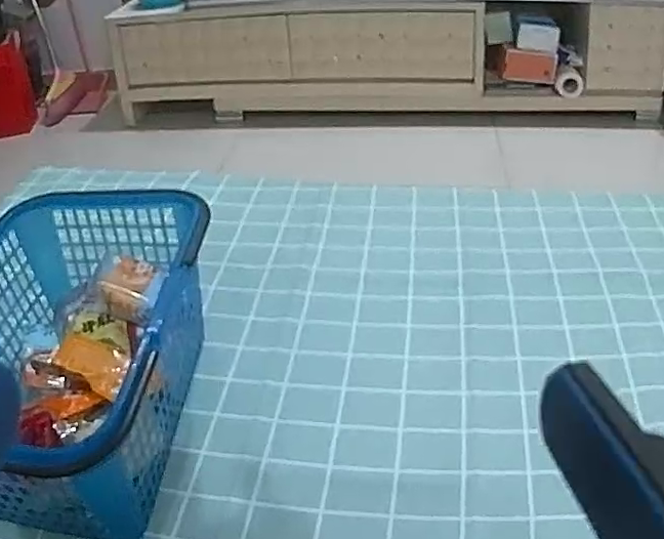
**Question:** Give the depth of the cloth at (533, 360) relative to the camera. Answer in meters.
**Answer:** That's 0.487 m.

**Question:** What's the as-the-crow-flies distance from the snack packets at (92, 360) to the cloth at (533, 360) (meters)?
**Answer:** Approximately 0.332 m.

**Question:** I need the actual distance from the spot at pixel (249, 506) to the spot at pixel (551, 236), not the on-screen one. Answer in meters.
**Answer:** Approximately 0.399 m.

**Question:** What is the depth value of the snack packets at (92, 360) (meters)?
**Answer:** Maybe 0.398 m.

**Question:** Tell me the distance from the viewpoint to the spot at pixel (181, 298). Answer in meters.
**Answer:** The spot at pixel (181, 298) sits about 0.399 m away.

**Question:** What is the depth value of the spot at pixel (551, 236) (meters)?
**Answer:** It's 0.614 m away.

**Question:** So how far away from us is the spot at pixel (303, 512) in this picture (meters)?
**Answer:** It's 0.393 m away.

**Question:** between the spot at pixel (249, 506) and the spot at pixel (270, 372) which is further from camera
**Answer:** The farther one is the spot at pixel (270, 372).

